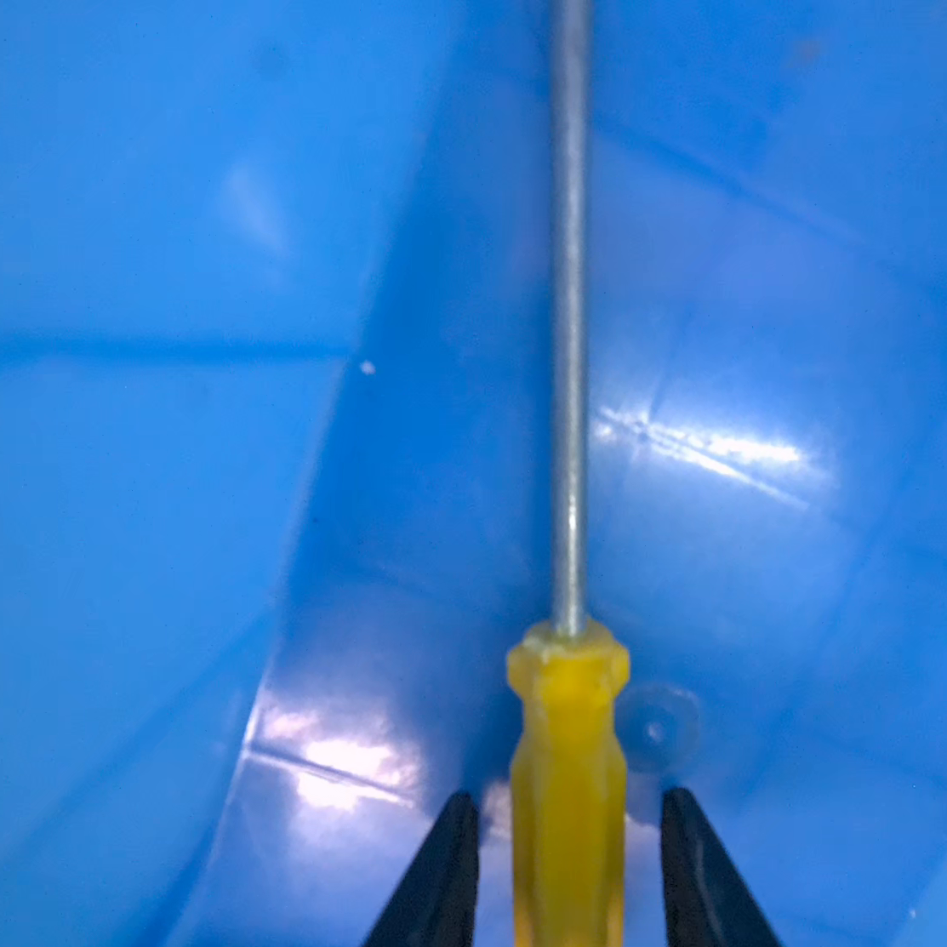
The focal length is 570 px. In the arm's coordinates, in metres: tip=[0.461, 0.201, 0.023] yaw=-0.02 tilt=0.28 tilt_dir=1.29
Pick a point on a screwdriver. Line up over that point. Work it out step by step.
Screwdriver: at (568, 795)
Where the gripper would land: (563, 835)
Offset right in the picture ~ -0.001 m
Offset up in the picture ~ 0.017 m
Picture right, in the arm's axes = (cos(yaw), sin(yaw)) = (cos(-0.02), sin(-0.02)) = (1.000, -0.020)
Picture up, in the arm's axes = (-sin(yaw), cos(yaw)) = (0.020, 1.000)
Move = offset right * picture right + offset up * picture up = -0.001 * (1.000, -0.020) + 0.017 * (0.020, 1.000) = (-0.001, 0.017) m
New position = tip + move = (0.461, 0.201) + (-0.001, 0.017) = (0.460, 0.218) m
Length of the move = sqrt((-0.001)**2 + 0.017**2) = 0.017 m
Already lined up (within 0.02 m)? 0.017 < 0.02, so yes
